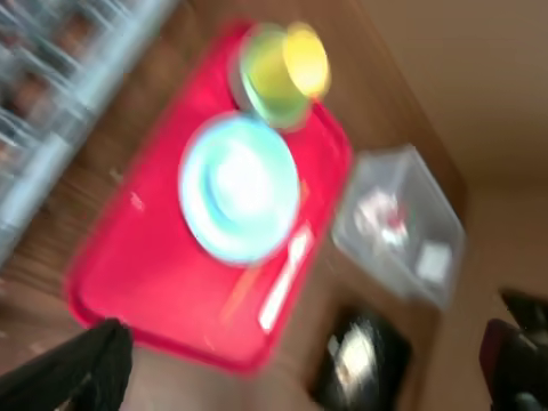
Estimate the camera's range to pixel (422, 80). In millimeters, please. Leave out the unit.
737
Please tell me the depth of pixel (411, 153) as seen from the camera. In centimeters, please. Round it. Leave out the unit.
60
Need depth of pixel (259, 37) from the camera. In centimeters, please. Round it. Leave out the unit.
45
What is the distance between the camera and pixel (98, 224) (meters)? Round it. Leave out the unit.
0.38
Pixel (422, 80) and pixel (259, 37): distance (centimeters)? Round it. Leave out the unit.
43
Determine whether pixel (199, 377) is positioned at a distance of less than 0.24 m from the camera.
Nope
